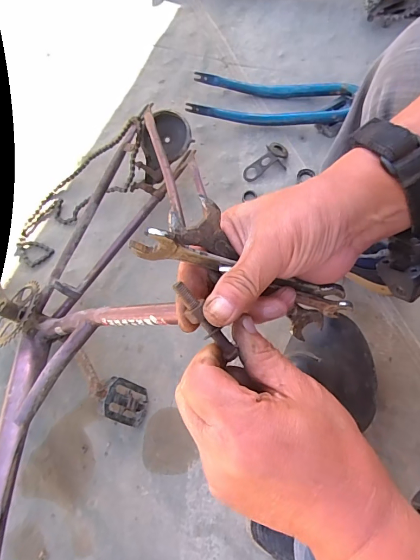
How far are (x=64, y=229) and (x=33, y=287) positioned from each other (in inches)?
7.34

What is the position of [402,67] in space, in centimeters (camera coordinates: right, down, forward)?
(15.9, -17.5, 30.5)

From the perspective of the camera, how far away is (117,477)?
2.116 ft

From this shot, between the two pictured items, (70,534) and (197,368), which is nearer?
(197,368)

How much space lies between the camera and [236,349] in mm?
229

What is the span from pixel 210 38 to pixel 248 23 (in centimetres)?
10.9

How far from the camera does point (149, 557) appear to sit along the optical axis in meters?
0.605

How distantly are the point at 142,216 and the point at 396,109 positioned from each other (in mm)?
526

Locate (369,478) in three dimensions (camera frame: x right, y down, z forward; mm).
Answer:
(80, 99, 185)

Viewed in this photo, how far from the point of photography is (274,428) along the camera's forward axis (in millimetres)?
183

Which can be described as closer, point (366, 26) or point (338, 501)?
point (338, 501)

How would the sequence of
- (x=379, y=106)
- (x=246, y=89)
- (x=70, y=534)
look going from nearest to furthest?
(x=379, y=106), (x=70, y=534), (x=246, y=89)

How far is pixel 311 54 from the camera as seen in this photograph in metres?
0.915

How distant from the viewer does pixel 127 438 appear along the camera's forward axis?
66.3 centimetres

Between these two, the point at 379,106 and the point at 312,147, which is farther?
the point at 312,147

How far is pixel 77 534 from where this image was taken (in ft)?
2.018

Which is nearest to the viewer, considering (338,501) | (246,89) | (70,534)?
(338,501)

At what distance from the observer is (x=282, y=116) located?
2.717 feet

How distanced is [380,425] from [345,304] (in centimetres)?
46.1

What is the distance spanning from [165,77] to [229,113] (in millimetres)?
211

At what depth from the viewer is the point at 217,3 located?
3.182ft

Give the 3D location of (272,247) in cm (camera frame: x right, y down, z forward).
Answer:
(3.6, -1.9, 21.5)

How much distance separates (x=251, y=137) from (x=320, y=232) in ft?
2.227
